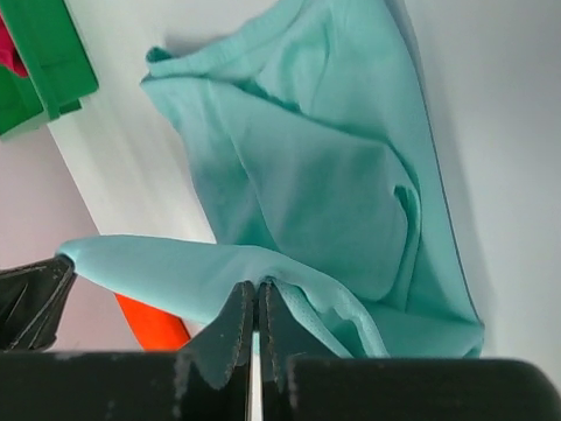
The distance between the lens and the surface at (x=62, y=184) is 30.5 in.
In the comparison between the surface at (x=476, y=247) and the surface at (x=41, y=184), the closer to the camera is the surface at (x=476, y=247).
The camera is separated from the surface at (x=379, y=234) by 9.7 in.
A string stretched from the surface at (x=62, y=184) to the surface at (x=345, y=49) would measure 27.3 in.
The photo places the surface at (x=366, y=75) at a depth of 8.6 in.
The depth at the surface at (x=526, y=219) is 8.1 in.
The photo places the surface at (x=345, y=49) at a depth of 8.6 in.
